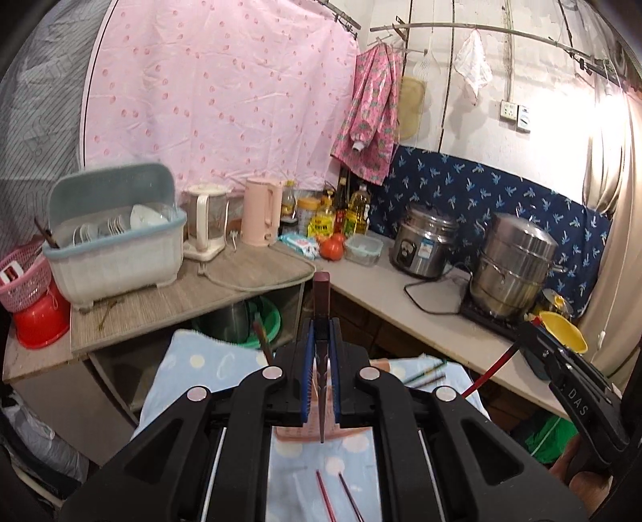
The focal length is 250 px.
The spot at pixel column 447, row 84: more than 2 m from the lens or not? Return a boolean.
False
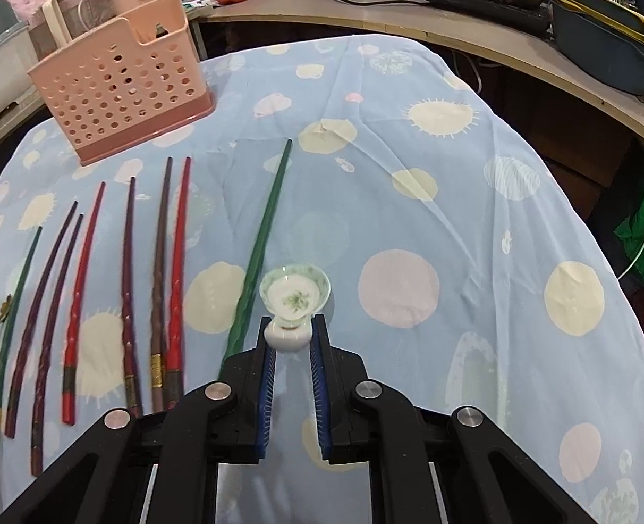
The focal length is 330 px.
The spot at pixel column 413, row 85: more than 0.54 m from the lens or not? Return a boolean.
False
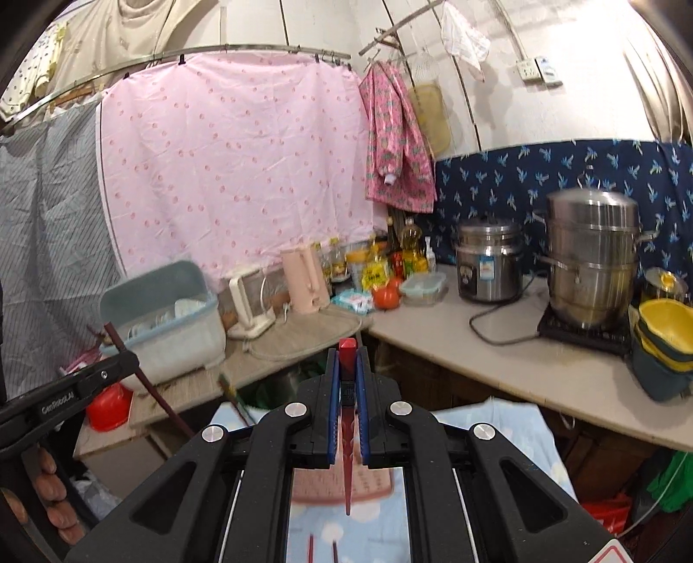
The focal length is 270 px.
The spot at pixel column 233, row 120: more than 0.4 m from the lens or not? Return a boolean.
True
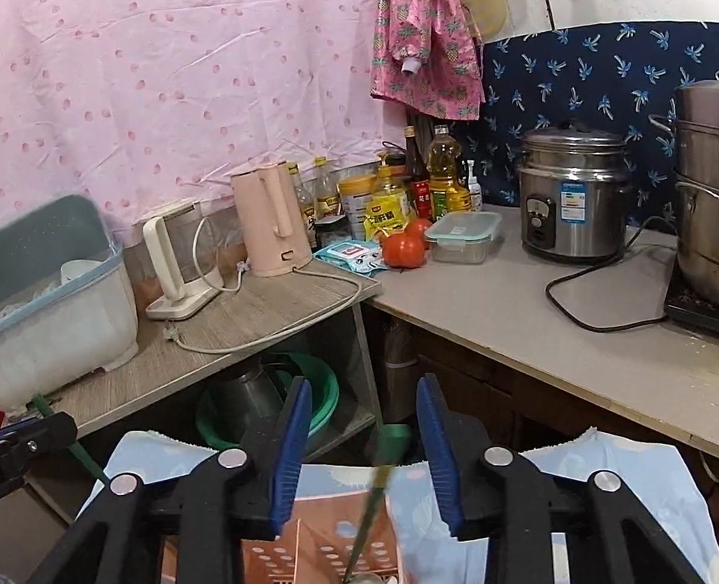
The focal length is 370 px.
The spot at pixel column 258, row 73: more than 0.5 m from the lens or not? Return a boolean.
True
